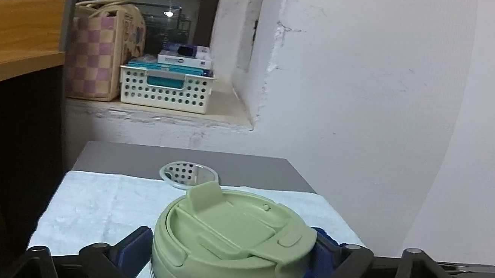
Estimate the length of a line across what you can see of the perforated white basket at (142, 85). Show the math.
True size ≈ 7.8 cm
Opposite edges: (162, 107), (167, 71)
Size in the image = sqrt((167 - 162)^2 + (107 - 71)^2) = 36 px
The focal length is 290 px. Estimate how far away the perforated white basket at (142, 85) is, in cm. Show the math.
Depth = focal length * true size / size in the image = 290 * 7.8 / 36 = 62.8 cm
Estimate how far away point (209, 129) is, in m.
0.594
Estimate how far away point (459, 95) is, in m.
0.584
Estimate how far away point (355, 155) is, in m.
0.638
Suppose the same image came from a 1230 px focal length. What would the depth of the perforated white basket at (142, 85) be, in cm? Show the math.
Depth = focal length * true size / size in the image = 1230 * 7.8 / 36 = 266.5 cm
